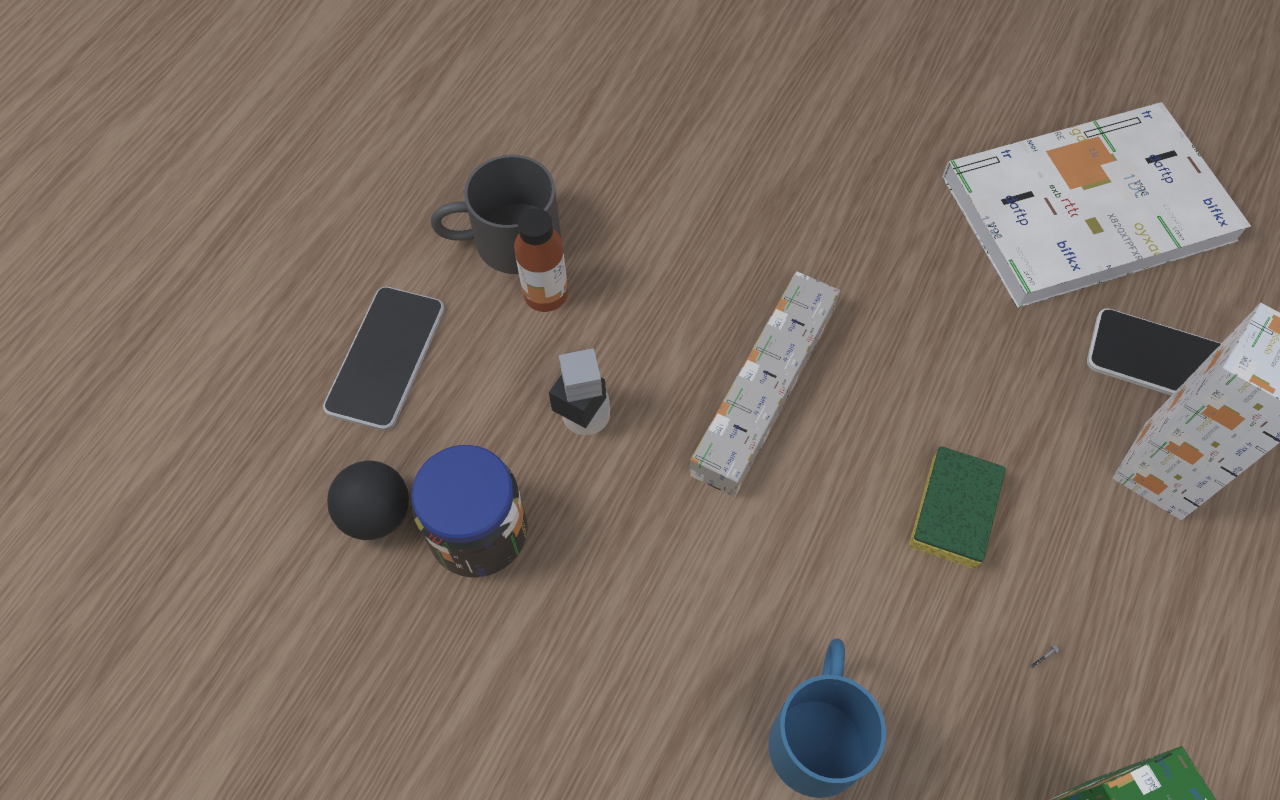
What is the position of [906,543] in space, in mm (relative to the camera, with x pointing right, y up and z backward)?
(228, -123, -920)

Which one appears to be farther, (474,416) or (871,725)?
(474,416)

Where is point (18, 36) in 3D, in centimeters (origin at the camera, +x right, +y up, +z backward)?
(-68.8, 40.2, -119.1)

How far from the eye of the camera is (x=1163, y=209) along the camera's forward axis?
1045 mm

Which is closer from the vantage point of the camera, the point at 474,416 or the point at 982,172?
the point at 474,416

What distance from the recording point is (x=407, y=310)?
1018mm

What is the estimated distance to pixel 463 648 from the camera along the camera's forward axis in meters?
0.881

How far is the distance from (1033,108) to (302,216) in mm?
766

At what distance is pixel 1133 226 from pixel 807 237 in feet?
1.020

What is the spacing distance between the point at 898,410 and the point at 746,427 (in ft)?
0.494

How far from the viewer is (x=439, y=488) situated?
842 millimetres

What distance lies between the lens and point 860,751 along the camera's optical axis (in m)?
0.839

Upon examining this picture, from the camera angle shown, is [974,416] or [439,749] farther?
[974,416]

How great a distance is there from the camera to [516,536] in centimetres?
88.1

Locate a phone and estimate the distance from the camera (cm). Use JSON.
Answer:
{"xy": [1145, 351], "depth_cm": 99.4}

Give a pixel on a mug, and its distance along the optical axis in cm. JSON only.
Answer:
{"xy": [827, 731], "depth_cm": 84.6}

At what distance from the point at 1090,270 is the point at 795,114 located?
33.8cm

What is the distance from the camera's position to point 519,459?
957 millimetres

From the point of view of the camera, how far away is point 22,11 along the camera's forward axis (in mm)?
1208
